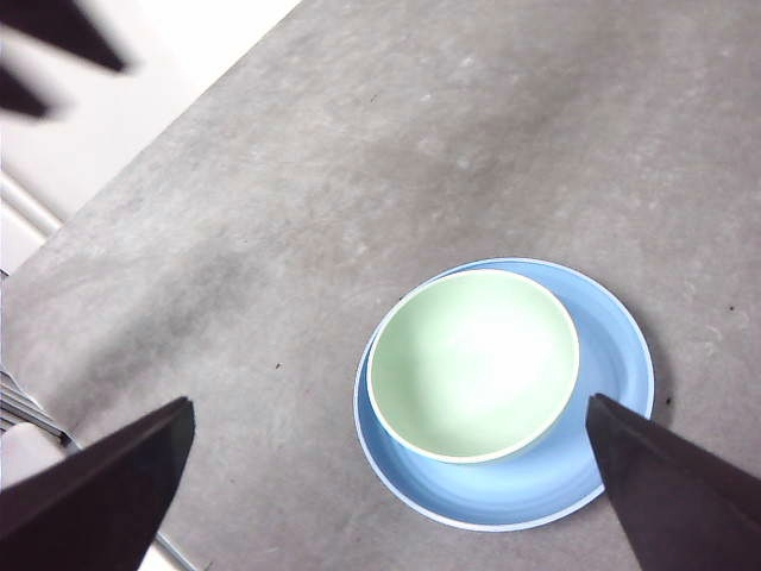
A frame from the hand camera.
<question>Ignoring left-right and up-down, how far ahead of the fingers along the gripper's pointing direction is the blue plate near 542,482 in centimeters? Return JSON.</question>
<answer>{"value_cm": 15.9}</answer>
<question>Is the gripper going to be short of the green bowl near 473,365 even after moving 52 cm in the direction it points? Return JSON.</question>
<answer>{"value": false}</answer>
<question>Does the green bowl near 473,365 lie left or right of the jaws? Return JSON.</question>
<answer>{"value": "right"}</answer>
